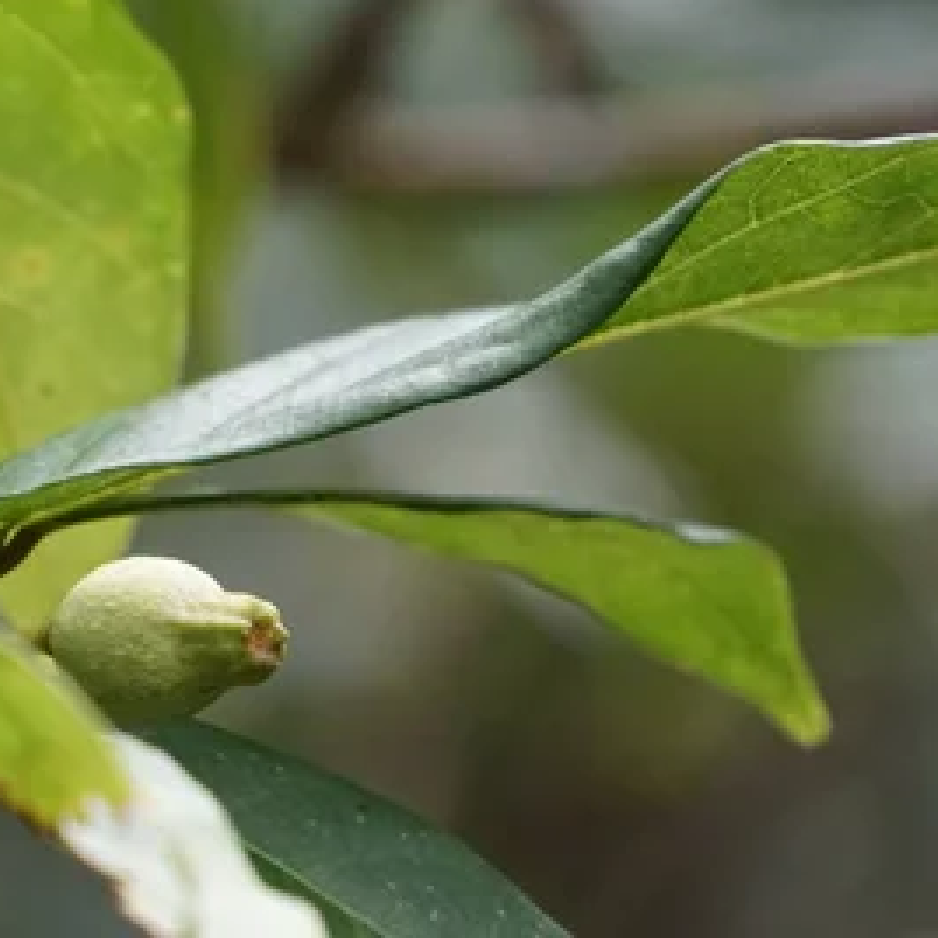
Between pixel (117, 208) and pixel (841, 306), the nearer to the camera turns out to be pixel (841, 306).
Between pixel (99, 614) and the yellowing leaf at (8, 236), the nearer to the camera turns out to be pixel (99, 614).
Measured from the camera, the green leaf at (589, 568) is 22.6 centimetres away.
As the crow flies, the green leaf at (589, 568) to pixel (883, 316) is 2.0 centimetres.
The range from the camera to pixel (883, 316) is 21.9 centimetres.
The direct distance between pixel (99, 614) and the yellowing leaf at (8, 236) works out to 6.2 centimetres.
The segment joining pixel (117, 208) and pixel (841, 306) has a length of 4.9 centimetres.
